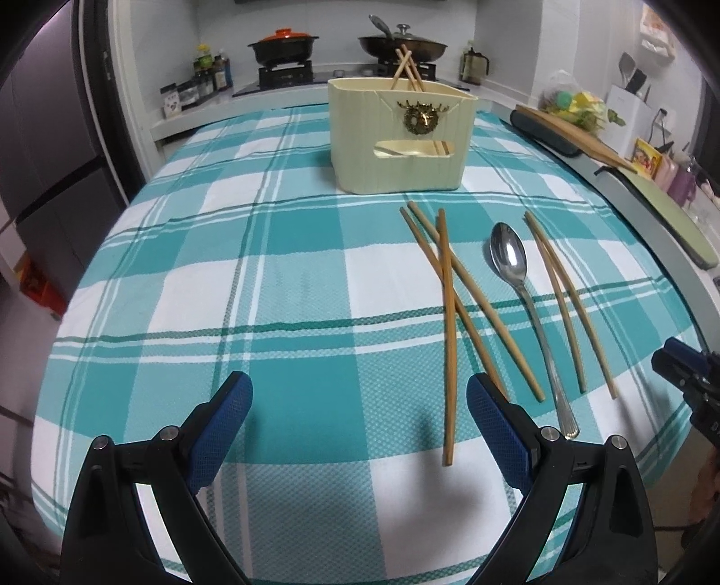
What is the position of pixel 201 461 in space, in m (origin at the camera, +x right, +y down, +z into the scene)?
(-0.047, 0.049, 0.064)

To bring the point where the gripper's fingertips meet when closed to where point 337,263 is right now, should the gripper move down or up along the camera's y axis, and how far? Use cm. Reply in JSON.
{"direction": "up", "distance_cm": 6.4}

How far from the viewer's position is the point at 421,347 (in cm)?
18.3

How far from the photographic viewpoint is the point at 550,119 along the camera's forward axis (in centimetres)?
46.0

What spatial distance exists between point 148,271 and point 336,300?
0.681ft

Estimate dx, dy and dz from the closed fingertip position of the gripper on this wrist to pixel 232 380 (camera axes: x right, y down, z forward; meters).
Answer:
(-0.051, -0.001, -0.029)

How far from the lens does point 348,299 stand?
0.209 metres

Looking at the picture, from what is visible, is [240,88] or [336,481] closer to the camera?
[336,481]

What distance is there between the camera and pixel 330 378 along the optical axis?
0.169 metres

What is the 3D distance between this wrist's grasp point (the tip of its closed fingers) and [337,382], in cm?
4.3

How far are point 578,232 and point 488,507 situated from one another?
348 mm

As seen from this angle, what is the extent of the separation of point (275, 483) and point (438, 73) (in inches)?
59.29

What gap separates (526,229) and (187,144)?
701 millimetres

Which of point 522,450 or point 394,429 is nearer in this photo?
point 522,450

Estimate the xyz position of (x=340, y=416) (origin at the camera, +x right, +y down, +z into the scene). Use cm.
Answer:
(-1.0, 7.0, 15.3)

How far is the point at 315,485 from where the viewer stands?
126 mm

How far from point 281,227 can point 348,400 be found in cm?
18.3

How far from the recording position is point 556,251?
253 millimetres

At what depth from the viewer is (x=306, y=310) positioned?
0.202 meters

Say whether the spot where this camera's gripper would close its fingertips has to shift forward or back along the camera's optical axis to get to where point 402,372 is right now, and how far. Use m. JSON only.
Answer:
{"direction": "forward", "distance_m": 0.041}

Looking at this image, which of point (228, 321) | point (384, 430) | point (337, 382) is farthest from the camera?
point (228, 321)

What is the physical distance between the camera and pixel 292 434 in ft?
0.476

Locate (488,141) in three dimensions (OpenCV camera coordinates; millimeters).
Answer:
(270, -321, 459)

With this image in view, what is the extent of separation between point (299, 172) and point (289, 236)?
141 mm

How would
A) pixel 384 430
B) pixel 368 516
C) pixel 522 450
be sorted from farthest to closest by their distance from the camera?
1. pixel 384 430
2. pixel 368 516
3. pixel 522 450

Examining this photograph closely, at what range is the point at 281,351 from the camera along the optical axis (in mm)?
181

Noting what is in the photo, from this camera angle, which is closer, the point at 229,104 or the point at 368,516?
the point at 368,516
